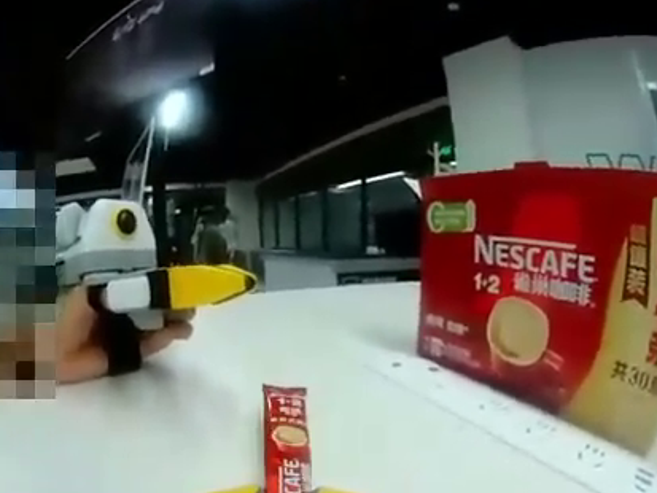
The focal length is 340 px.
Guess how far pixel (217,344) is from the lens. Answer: 13.5 in.
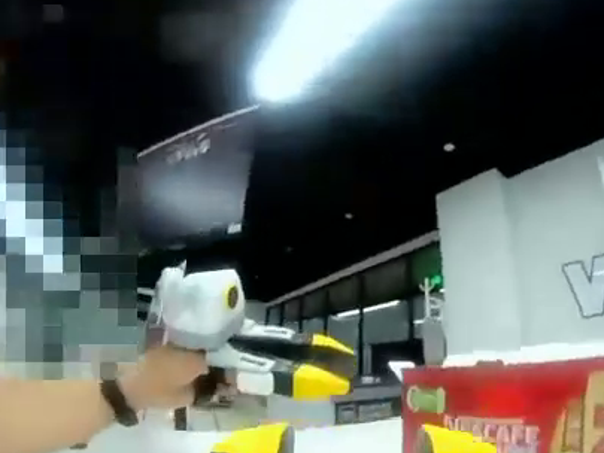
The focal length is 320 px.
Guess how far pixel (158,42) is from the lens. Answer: 65.2 in.
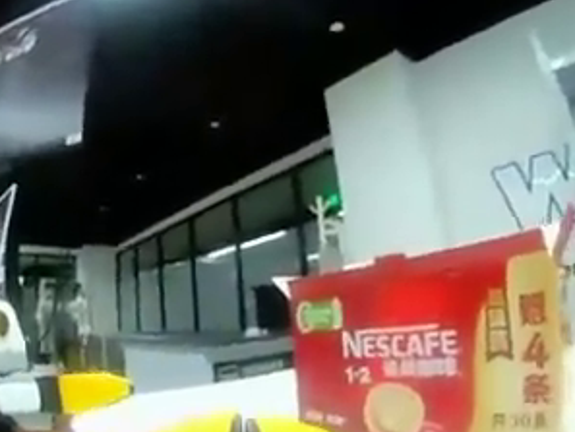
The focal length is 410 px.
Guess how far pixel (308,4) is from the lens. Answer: 87.6 in.
